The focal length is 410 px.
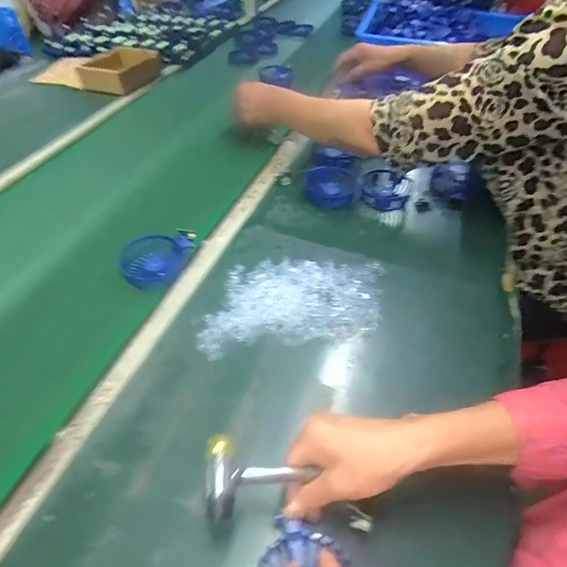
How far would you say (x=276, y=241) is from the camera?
0.615 meters

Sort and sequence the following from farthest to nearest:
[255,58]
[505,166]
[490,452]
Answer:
[255,58] → [505,166] → [490,452]

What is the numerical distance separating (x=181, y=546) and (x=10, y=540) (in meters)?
0.145

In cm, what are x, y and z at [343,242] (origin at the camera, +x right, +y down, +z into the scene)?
(9.4, -6.4, 63.8)

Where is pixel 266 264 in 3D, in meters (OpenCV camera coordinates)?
(-0.024, -0.026, 0.577)

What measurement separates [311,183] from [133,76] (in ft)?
1.887

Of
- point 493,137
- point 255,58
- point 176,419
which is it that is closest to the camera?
point 176,419

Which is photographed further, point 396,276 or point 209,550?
point 396,276

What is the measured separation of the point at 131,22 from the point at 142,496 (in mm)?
1381

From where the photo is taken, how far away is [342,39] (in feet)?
3.933

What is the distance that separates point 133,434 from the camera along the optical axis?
1.353 feet

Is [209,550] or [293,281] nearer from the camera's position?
[209,550]

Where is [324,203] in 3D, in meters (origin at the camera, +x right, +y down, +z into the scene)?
(0.069, -0.134, 0.688)

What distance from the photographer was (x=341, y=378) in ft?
1.530

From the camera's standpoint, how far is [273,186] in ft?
2.334

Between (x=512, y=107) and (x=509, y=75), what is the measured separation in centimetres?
3.8

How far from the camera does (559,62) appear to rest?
1.566ft

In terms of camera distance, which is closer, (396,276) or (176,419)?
(176,419)

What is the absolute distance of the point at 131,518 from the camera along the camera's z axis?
0.369 meters

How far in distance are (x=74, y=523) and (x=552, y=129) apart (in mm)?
692

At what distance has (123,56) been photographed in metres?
1.054

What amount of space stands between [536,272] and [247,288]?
484 millimetres

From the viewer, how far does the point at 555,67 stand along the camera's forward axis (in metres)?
0.480
